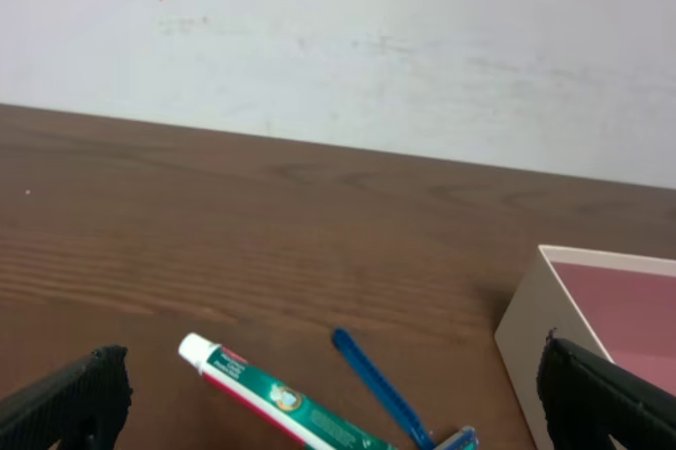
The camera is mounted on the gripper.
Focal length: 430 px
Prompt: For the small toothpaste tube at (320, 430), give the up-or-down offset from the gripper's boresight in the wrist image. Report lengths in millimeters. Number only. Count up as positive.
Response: -146

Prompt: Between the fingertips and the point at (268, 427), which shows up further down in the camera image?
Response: the point at (268, 427)

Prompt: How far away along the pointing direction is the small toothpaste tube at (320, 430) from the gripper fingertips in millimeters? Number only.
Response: 93

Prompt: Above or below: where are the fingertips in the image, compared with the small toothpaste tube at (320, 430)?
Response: above

